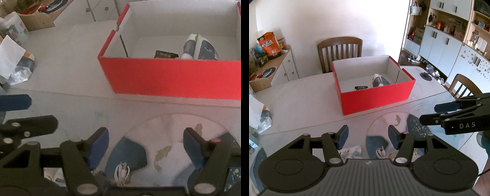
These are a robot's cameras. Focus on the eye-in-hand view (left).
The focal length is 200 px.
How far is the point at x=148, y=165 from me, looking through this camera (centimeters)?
Its depth is about 32.4 cm.
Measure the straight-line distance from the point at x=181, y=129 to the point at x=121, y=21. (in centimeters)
It comes to 26.9 cm.
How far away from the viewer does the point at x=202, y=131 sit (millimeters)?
Looks like 329 mm.
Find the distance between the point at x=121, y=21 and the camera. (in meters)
It's roughly 0.429 m from the lens.
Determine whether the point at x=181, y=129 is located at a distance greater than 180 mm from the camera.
yep
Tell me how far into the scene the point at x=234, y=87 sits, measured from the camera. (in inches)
12.3 in.
